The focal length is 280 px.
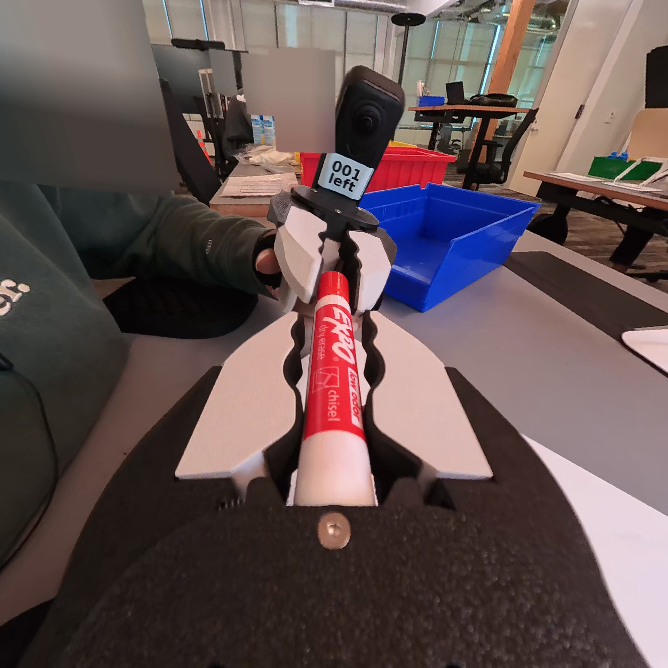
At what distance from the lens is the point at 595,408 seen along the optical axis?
10.04 inches

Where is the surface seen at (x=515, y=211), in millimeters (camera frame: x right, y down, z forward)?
(304, -206, 471)

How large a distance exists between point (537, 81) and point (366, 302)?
669.7cm

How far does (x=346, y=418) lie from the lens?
0.239 feet

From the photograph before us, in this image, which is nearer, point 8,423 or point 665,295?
point 8,423

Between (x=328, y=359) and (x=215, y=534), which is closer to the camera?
(x=215, y=534)

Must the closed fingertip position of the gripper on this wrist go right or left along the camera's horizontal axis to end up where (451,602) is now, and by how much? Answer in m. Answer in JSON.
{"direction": "right", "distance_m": 0.018}

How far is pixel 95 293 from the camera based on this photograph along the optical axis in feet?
0.89

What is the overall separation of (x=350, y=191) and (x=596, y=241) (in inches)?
154.39

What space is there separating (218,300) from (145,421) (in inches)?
6.46

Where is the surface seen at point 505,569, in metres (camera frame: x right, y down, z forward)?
(0.027, 0.038, 0.045)

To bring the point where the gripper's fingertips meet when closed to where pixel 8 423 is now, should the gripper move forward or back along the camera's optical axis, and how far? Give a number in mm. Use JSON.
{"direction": "forward", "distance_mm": 26}

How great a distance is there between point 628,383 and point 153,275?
1.878 feet

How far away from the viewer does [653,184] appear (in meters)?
1.48

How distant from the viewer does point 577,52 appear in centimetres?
366.0

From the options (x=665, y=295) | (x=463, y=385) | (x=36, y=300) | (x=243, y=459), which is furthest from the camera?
(x=665, y=295)

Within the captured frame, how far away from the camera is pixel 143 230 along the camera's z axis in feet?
1.15

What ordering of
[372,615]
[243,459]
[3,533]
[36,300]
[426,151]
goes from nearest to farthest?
[372,615], [243,459], [3,533], [36,300], [426,151]

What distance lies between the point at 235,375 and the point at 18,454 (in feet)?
0.63

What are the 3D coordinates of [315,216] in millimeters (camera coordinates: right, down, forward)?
(-13, -81, 194)

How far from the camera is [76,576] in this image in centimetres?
4.7

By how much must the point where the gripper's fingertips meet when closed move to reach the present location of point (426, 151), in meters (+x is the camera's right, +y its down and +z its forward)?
(0.291, -0.564, 0.735)

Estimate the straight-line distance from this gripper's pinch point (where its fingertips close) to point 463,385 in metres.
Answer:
0.07

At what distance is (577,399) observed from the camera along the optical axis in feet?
0.86

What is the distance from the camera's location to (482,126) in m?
2.70

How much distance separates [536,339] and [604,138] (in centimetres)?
556.7

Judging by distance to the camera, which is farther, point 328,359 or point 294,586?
point 328,359
